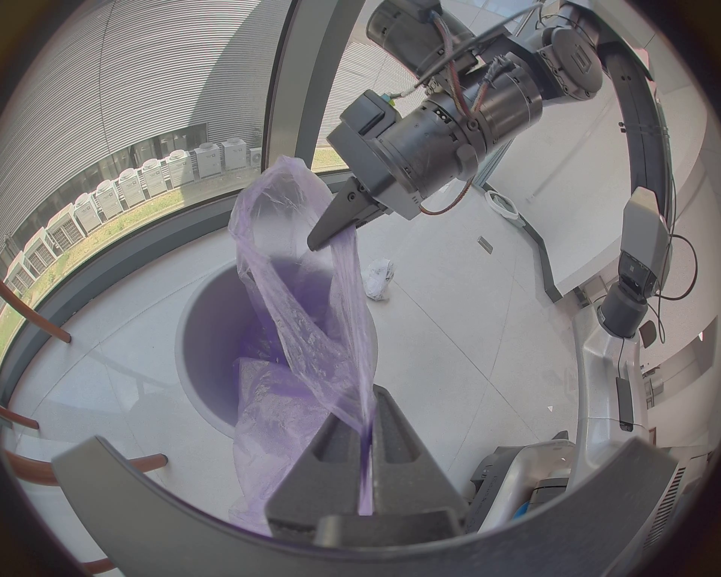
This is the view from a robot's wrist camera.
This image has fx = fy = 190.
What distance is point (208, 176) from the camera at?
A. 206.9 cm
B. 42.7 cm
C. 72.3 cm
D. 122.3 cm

B

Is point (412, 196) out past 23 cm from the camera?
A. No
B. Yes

A

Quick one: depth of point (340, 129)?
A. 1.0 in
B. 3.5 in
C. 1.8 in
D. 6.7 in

B

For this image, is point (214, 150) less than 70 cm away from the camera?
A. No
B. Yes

B

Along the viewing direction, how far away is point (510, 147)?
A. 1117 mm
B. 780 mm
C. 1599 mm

C

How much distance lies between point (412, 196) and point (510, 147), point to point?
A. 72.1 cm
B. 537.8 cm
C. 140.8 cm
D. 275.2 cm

D

